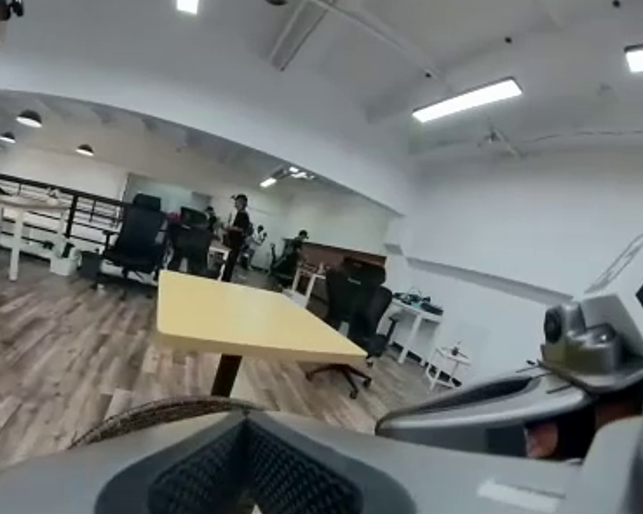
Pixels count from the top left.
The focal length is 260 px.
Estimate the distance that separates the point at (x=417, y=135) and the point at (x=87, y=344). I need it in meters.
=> approx. 5.06 meters
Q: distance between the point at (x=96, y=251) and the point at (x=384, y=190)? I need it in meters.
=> approx. 4.31 meters
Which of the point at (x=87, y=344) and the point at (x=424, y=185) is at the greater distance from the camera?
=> the point at (x=424, y=185)
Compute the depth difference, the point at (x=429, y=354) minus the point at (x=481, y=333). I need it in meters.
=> approx. 0.51 meters
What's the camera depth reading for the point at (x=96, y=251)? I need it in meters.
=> approx. 2.47 meters
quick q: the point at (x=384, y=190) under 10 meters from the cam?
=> yes
